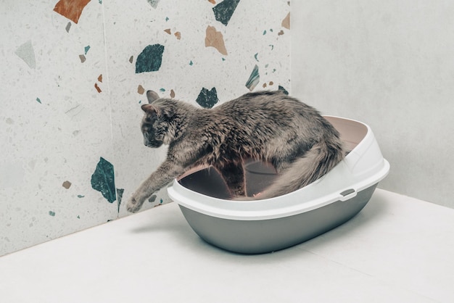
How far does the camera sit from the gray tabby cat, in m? Close to 1.7 m.
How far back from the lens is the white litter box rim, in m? Somewhere near 1.6 m.
